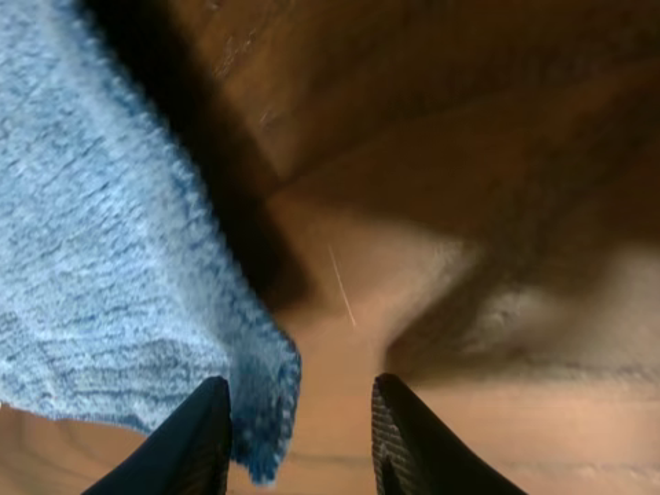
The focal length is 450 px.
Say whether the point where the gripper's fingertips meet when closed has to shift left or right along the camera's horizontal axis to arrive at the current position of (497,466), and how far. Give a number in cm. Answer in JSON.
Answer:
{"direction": "right", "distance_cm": 4.6}

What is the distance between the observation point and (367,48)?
0.063 metres

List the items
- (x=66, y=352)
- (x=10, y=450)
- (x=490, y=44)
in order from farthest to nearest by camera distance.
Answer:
(x=10, y=450), (x=66, y=352), (x=490, y=44)

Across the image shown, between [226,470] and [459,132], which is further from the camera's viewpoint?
[226,470]

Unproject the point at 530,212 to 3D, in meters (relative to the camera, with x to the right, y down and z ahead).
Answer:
(0.029, -0.005, 0.068)

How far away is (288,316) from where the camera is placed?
10.2cm

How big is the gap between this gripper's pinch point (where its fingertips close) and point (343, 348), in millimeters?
17

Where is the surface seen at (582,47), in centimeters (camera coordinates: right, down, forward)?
(3.0, -2.4, 5.4)

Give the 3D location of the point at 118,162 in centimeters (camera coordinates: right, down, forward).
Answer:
(-4.8, -1.9, 9.8)

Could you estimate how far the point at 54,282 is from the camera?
0.138 meters

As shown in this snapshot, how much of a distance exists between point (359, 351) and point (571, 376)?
40 mm

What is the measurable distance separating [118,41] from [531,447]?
11.7 cm

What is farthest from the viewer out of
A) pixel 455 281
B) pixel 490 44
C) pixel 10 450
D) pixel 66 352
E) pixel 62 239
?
pixel 10 450

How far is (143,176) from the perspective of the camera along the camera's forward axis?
0.318ft

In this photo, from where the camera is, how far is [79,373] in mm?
161

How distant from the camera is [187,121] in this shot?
82 millimetres

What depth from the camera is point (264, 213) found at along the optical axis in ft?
0.287

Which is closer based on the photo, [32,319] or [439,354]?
[439,354]

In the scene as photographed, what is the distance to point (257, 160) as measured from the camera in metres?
0.081

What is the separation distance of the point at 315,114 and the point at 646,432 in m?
0.081

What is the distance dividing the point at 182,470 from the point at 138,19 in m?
0.072

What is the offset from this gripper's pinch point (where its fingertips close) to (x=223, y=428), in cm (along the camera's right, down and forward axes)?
(-1.3, 0.1, -0.8)

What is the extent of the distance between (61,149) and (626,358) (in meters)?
0.125

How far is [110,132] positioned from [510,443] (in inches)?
4.33

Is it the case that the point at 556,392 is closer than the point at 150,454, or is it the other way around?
the point at 150,454

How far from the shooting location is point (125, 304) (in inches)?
4.96

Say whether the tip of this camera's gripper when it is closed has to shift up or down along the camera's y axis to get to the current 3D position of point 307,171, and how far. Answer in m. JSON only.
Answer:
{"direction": "up", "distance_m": 0.048}
